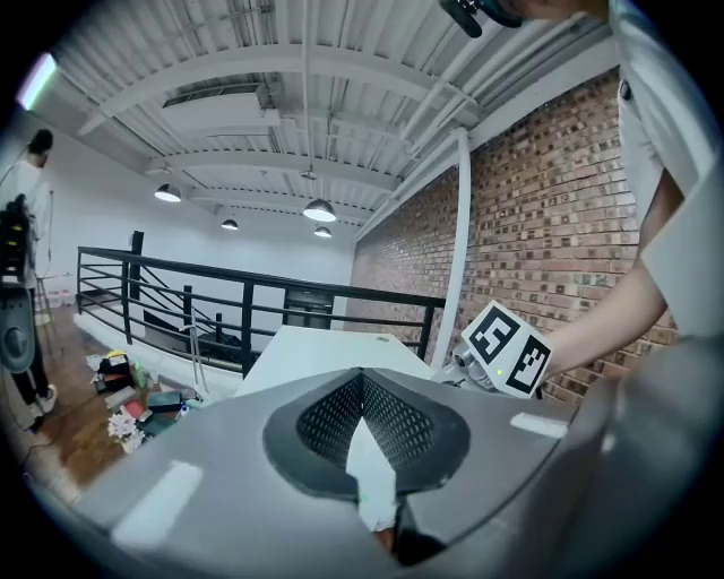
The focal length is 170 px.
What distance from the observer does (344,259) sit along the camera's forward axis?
6.635 metres

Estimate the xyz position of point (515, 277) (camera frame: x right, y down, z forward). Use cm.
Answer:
(94.2, -5.5, 83.2)

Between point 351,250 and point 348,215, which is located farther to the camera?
point 351,250

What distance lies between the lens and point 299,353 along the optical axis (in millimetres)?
563

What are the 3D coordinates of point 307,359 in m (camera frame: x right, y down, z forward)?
(-0.181, 0.245, 0.536)

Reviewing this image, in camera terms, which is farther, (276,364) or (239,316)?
(239,316)

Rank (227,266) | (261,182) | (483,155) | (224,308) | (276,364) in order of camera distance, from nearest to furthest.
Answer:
(276,364) → (483,155) → (261,182) → (224,308) → (227,266)

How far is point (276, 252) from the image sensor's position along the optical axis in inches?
234.72

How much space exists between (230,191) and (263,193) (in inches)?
42.33

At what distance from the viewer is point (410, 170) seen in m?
2.572

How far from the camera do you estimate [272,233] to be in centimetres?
586.8

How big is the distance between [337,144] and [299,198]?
2.719 m

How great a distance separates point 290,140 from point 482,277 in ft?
10.675

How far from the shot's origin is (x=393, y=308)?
2.533 metres

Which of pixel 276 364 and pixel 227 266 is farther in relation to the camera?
pixel 227 266

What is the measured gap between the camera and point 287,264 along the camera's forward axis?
240.16 inches

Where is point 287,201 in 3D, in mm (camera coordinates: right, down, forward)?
(-2123, -2477, 4461)

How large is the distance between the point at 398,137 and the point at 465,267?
1.610 meters

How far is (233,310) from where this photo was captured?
16.370ft

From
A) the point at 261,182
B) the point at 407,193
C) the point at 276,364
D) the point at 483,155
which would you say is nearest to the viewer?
the point at 276,364

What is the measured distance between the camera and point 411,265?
2.197m

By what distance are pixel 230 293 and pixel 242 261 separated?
1.294m

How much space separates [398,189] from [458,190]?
137.0cm
